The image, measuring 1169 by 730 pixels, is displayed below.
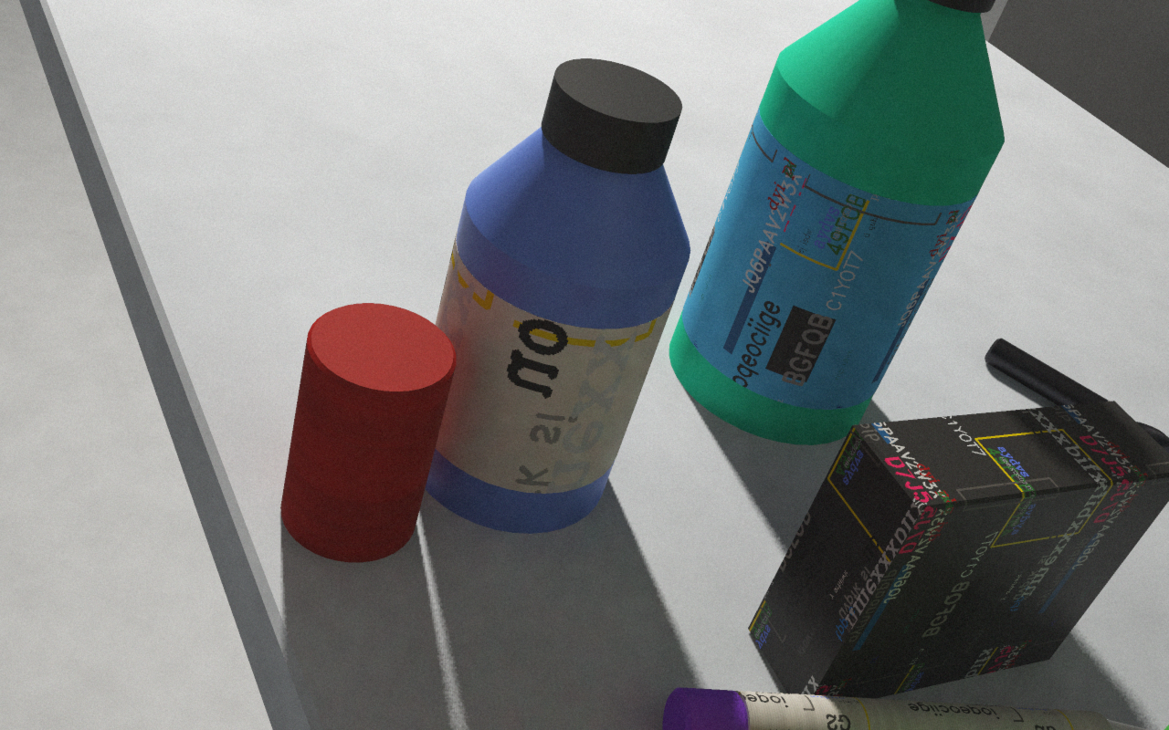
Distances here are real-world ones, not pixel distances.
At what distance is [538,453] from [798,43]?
0.463 feet

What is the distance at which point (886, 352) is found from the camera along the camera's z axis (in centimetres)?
37.2

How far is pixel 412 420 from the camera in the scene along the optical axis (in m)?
0.27

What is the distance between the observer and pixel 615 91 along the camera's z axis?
0.27 metres

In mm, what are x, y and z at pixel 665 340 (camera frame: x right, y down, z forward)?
(27, -8, 410)

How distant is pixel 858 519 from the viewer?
0.27 m

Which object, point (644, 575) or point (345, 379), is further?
point (644, 575)

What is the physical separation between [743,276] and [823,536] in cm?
10.1

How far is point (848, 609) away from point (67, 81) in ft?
1.13

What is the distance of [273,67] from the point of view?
49.2 centimetres

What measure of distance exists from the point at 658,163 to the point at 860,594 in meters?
0.11

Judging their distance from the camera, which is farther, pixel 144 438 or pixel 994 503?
pixel 144 438

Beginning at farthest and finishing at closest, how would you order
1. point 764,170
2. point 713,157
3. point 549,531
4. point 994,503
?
1. point 713,157
2. point 764,170
3. point 549,531
4. point 994,503

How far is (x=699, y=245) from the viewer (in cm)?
46.8

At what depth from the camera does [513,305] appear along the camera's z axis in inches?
11.06

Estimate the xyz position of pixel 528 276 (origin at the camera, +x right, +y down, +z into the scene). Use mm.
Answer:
(-13, -20, 276)

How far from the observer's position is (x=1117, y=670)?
34.0cm
